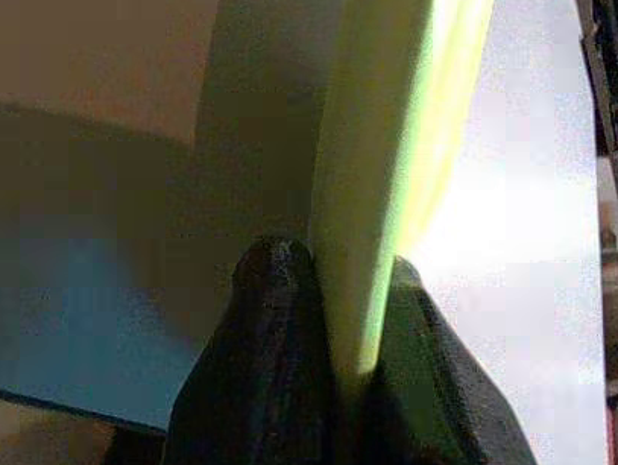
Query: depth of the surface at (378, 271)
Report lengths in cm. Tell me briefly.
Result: Measured from the camera, the surface at (378, 271) is 6.9 centimeters away.
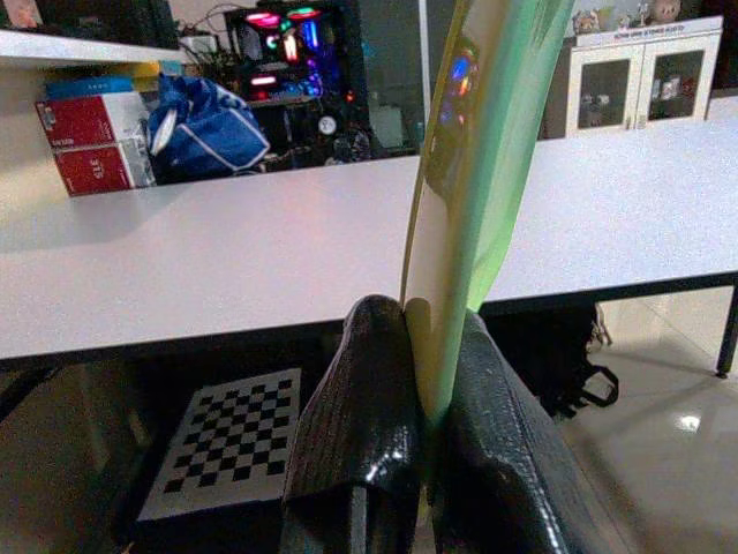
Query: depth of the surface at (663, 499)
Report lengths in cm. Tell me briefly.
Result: Measured from the camera, the surface at (663, 499) is 90.0 centimeters away.
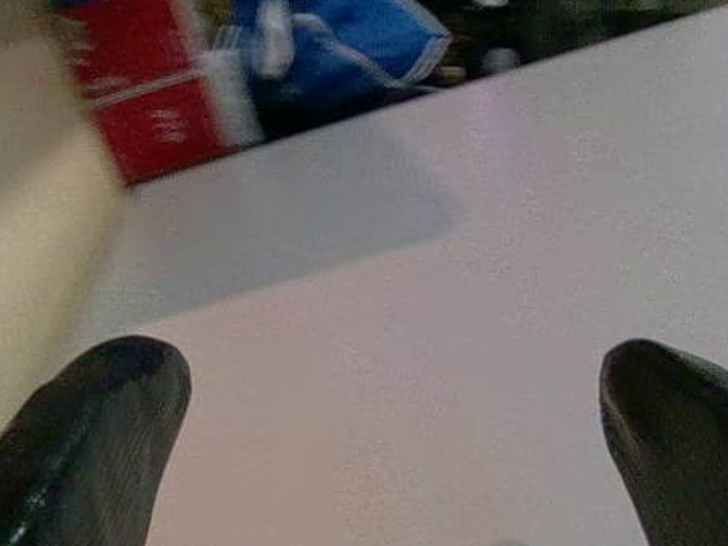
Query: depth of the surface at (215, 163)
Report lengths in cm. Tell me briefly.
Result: Measured from the camera, the surface at (215, 163) is 75.4 centimeters away.
